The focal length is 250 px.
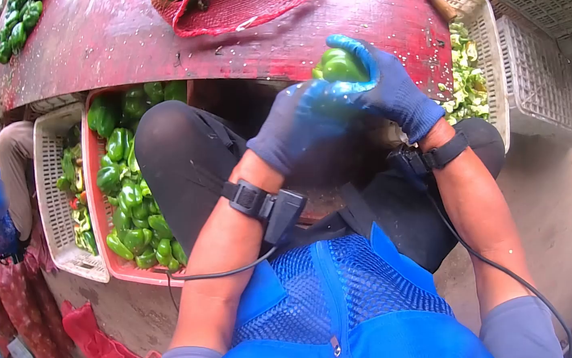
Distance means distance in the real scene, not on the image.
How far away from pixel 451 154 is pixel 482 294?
18.8cm

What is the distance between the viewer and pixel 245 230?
29.5 cm

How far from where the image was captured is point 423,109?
260 millimetres

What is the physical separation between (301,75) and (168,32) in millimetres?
290

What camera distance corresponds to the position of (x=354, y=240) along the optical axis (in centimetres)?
30.5

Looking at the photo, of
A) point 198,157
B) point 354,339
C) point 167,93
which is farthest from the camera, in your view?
point 167,93

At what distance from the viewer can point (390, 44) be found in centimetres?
38.4

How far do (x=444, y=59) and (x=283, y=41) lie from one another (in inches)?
12.74

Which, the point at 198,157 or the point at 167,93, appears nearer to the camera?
the point at 198,157

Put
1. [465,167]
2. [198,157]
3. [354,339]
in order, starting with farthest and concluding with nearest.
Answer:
1. [198,157]
2. [465,167]
3. [354,339]

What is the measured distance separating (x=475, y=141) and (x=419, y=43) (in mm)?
234

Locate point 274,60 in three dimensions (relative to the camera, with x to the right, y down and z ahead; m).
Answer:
(-0.025, -0.205, 0.398)

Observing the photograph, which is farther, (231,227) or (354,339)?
(231,227)

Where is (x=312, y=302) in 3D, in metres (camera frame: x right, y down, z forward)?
(0.027, 0.144, 0.261)

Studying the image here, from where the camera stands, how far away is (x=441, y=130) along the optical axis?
256 millimetres

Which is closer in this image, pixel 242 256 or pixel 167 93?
pixel 242 256

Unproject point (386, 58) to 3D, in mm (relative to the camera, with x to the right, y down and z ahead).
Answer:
(121, -149, 261)

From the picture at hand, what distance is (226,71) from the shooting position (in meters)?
0.400

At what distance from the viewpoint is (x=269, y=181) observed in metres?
0.310

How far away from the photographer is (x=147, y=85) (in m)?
0.486

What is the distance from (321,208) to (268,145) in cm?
50.2

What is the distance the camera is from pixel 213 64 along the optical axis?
0.399m

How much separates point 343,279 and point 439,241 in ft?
0.724
